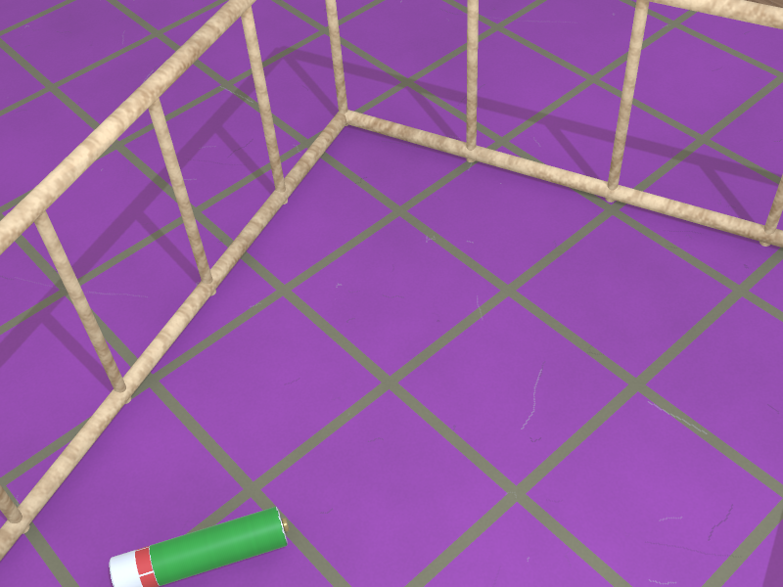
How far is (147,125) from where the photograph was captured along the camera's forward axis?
1.211 ft

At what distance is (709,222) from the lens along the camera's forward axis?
0.31m

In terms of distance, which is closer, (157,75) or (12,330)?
(157,75)

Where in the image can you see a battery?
[200,551]

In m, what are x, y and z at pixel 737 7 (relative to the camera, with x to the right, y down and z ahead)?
(0.093, -0.077, 0.258)

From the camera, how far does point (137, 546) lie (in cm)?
25.4

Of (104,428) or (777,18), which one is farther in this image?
(104,428)

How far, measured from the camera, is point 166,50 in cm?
40.1

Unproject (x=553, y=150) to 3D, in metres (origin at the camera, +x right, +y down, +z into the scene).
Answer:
(0.059, -0.052, 0.347)

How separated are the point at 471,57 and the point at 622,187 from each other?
6.8 cm

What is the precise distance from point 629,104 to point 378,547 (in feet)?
0.51

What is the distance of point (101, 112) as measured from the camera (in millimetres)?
376

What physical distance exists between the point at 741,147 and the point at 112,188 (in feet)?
0.74

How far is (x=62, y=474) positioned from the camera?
26.4 centimetres

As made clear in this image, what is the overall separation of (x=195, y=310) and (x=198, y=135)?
0.09m

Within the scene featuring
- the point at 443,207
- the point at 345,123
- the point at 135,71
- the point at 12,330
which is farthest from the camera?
the point at 135,71

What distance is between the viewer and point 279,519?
0.805 ft

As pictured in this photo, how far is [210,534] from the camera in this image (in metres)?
0.24
